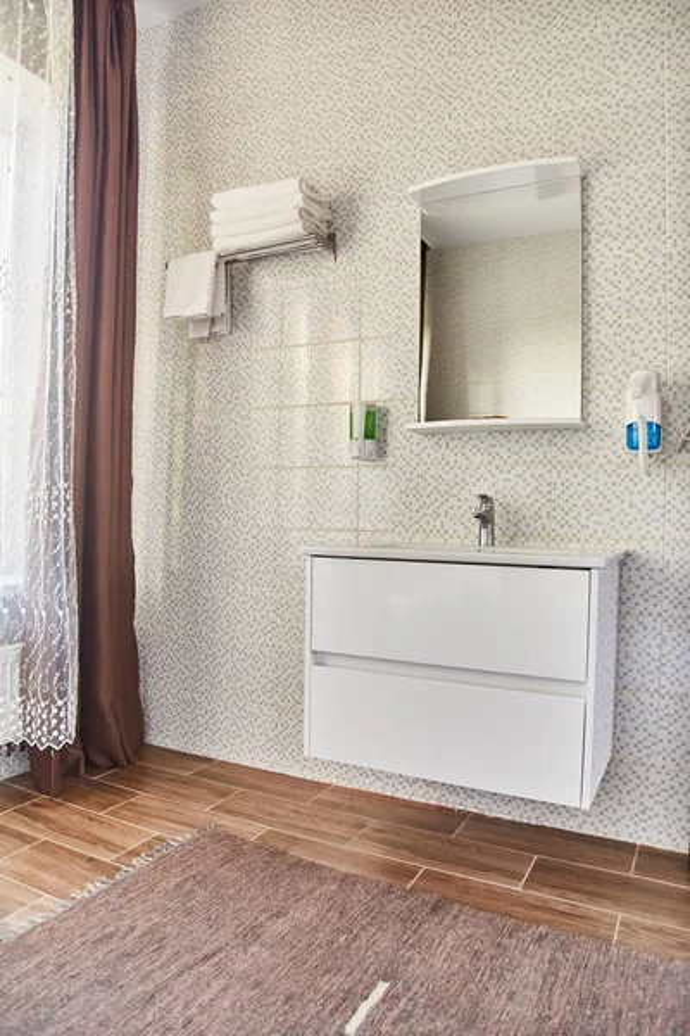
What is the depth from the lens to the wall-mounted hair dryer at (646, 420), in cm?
199.7
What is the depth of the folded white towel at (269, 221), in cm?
247.5
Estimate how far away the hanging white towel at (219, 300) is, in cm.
270.7
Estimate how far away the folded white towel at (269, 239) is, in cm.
247.9
